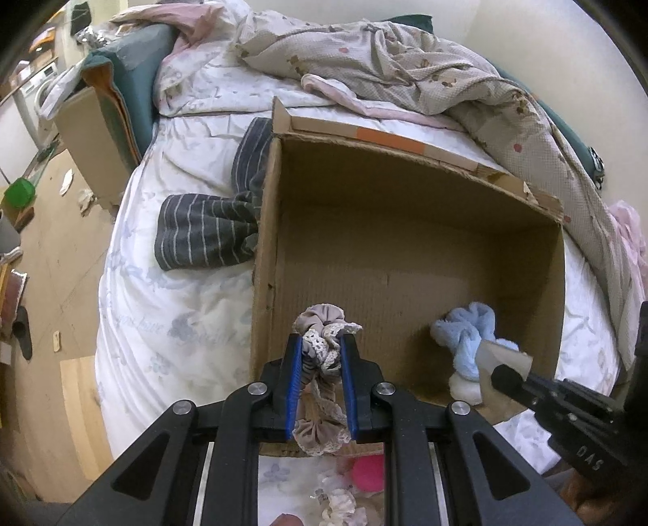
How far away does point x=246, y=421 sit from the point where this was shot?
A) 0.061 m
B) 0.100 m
A
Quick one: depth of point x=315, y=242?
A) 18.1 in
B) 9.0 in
B
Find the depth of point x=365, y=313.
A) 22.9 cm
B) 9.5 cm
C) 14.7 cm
A
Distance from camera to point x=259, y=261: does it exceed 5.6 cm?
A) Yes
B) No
A
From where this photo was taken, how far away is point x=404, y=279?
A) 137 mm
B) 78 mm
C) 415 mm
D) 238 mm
D
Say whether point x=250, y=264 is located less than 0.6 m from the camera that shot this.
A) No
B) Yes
B
